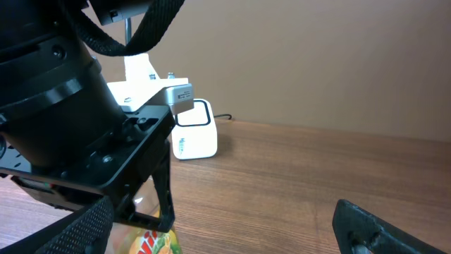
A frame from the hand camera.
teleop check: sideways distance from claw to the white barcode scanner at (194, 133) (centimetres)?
5.9 cm left
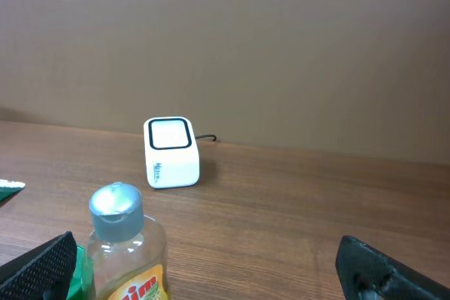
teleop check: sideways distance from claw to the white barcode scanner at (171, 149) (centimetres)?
6.3 cm left
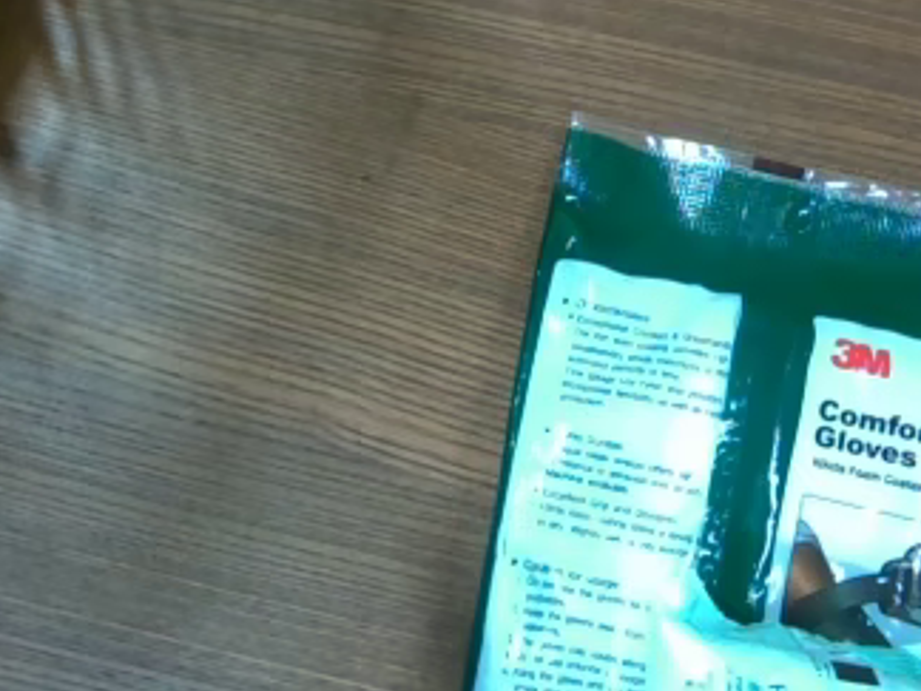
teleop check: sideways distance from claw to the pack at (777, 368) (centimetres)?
8.5 cm right
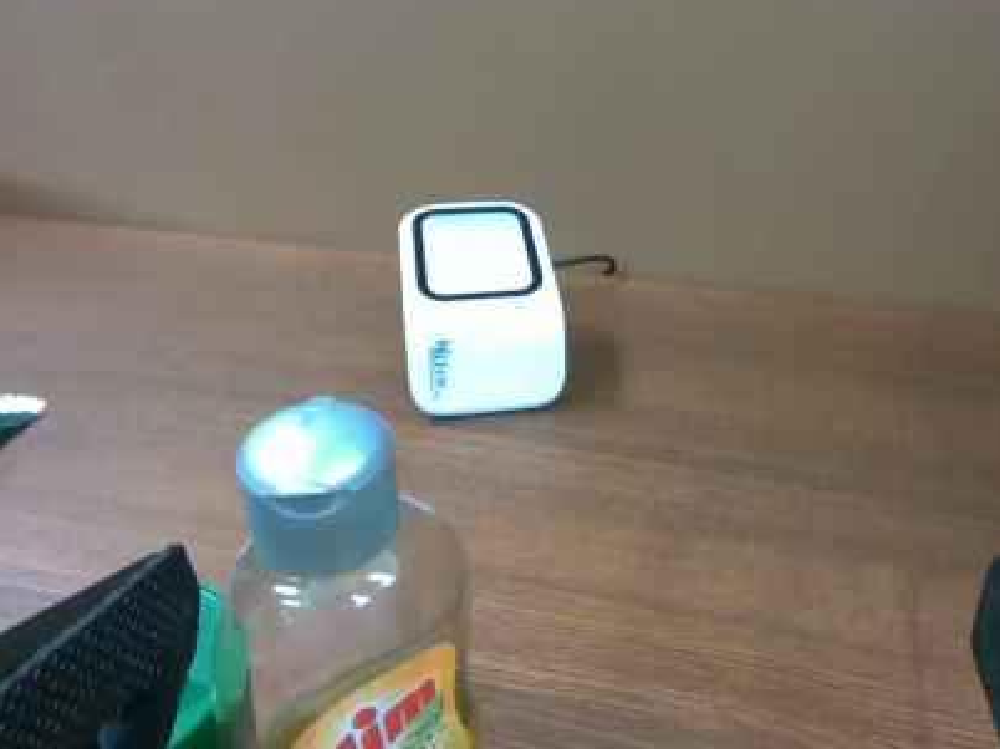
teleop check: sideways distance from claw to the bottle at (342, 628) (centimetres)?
5.2 cm left
